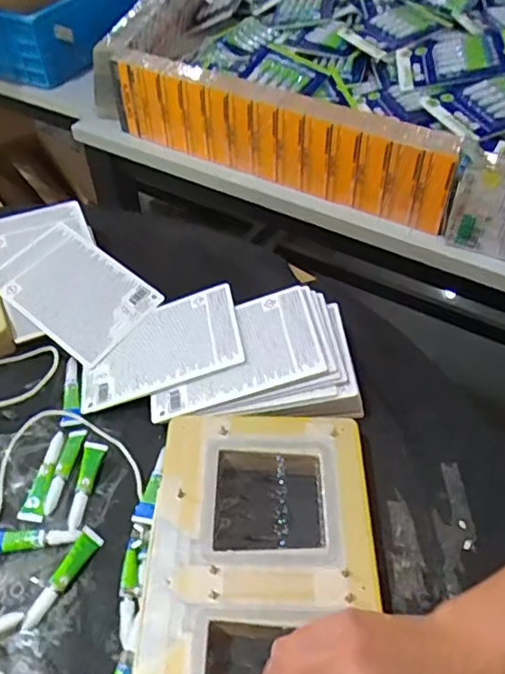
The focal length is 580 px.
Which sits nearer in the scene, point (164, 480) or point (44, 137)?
point (164, 480)

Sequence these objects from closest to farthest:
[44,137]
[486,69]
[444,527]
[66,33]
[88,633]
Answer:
1. [88,633]
2. [444,527]
3. [486,69]
4. [66,33]
5. [44,137]

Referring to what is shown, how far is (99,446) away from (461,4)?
948 mm

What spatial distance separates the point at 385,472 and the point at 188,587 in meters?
0.20

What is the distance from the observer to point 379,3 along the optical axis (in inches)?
41.73

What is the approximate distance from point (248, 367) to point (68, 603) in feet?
0.80

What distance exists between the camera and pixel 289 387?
0.52 m

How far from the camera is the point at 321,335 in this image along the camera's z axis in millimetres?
549

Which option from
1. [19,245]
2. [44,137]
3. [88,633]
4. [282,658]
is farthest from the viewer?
[44,137]

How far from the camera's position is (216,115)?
77.8cm

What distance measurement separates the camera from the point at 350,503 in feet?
1.55

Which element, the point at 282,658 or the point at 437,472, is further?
the point at 437,472

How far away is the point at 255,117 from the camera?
2.430 feet

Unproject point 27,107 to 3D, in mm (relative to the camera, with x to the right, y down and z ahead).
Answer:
(-421, -430, 1058)

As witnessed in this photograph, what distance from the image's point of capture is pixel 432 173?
2.203 feet

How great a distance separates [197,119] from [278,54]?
0.19 meters

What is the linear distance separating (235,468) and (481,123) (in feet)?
1.93

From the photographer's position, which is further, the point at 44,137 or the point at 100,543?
the point at 44,137

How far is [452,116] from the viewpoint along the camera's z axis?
77.8 cm

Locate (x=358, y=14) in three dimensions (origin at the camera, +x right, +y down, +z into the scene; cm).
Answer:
(20.0, -60.7, 106.8)

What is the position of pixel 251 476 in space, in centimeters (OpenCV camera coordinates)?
(-0.1, 11.7, 48.6)

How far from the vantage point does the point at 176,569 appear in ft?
1.41

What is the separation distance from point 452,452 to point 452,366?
3.193 ft
